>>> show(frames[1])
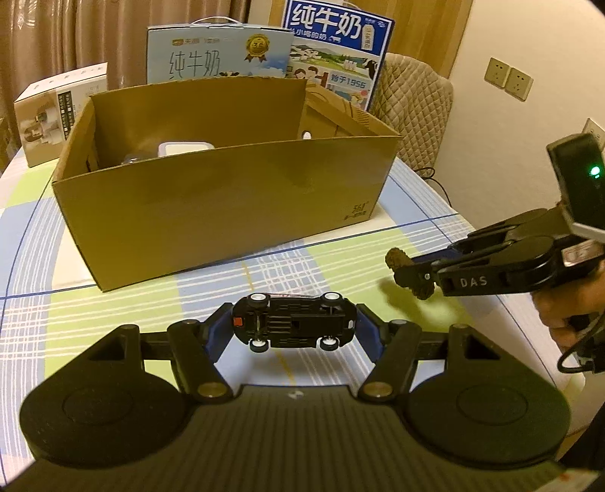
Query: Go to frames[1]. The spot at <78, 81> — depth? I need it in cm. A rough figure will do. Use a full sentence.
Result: The range from the camera to the spot at <78, 81> is 30 centimeters.
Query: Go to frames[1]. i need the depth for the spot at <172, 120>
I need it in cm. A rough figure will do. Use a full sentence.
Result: Seen from the camera, the spot at <172, 120> lies at a depth of 34 centimeters.
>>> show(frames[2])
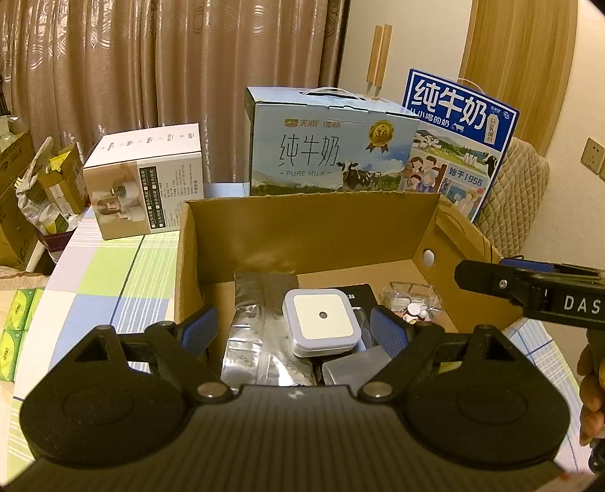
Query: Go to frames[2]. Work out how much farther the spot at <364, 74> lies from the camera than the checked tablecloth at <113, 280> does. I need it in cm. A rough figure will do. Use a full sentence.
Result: The spot at <364, 74> is farther from the camera than the checked tablecloth at <113, 280> by 56 centimeters.
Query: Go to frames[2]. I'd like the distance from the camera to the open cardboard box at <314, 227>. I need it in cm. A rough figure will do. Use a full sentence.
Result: The open cardboard box at <314, 227> sits 33 centimeters from the camera.
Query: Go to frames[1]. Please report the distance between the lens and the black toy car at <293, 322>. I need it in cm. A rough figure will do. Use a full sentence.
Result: The camera sees the black toy car at <293, 322> at a depth of 14 centimeters.
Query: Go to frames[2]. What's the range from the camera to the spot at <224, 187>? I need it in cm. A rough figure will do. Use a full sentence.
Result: The spot at <224, 187> appears at a camera distance of 54 centimeters.
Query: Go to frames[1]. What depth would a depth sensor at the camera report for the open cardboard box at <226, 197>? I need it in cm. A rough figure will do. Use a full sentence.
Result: The camera is separated from the open cardboard box at <226, 197> by 22 centimeters.
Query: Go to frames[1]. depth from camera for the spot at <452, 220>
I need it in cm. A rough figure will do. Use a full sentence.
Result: Measured from the camera, the spot at <452, 220> is 42 centimeters away.
